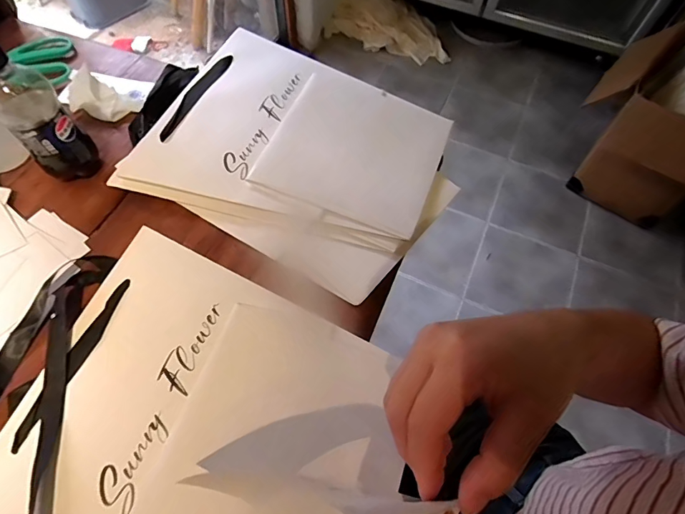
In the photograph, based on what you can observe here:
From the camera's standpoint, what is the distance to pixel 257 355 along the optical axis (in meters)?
0.395

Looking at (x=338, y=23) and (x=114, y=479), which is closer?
(x=114, y=479)

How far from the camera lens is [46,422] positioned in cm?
35.5

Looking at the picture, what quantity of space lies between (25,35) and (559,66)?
2051 mm

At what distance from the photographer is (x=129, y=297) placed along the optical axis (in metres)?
0.412

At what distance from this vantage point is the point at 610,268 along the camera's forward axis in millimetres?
1367

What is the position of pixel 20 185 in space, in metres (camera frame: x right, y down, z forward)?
(-0.386, -0.086, 0.486)

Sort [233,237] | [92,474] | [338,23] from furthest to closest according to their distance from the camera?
[338,23], [233,237], [92,474]

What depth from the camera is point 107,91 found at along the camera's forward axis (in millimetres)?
535

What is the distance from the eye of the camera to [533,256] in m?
1.362

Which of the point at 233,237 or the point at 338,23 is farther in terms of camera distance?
the point at 338,23

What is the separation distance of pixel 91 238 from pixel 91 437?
21.4 cm

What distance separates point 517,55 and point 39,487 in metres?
2.222

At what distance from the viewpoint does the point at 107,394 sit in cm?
36.7

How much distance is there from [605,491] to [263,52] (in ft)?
2.036

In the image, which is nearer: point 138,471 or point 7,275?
point 138,471

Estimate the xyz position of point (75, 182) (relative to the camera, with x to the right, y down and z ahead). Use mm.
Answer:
(-317, -89, 481)

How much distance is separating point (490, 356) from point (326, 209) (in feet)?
0.965

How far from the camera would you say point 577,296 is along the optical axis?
1301 millimetres

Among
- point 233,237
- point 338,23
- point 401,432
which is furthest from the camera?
point 338,23

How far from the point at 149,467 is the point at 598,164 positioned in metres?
1.466

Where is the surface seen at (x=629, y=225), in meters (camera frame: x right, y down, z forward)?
(1.040, -0.113, 1.466)

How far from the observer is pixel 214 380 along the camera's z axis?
1.247 ft
